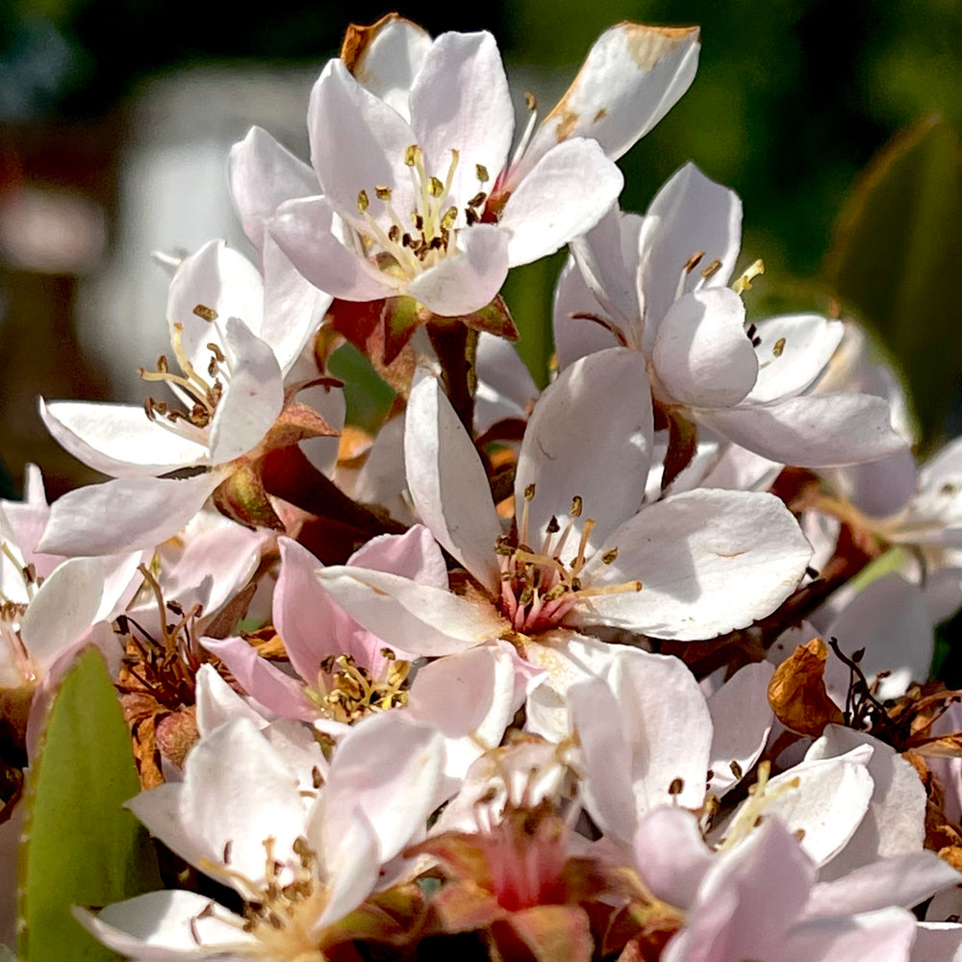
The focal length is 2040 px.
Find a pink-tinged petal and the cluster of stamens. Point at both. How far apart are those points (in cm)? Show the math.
Pink-tinged petal: pixel (699, 565), depth ≈ 9.8 cm
Cluster of stamens: pixel (546, 570), depth ≈ 10.3 cm
Difference across the image ≈ 0.7 cm
Depth difference = 10.3 - 9.8 = 0.5 cm
Straight-line distance = sqrt(difference across the image^2 + depth difference^2) = sqrt(0.7^2 + 0.5^2) = 0.9 cm
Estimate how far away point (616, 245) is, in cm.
10.4
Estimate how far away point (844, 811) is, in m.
0.089
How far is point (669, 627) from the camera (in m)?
0.097
